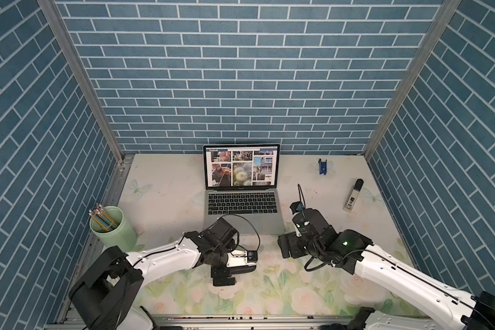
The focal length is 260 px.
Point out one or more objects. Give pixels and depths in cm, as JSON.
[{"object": "blue binder clip", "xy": [322, 163], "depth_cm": 118.1}]
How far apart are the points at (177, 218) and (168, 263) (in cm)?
48.9
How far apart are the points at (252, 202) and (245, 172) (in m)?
0.125
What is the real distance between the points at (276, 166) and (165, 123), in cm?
51.2
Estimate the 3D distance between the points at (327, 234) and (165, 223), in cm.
61.9
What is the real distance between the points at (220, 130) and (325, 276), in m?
0.717
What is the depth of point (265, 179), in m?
1.076
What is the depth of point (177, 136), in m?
1.181
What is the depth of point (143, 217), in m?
0.999
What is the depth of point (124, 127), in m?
1.145
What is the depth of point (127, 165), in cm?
122.6
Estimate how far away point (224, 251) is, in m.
0.750
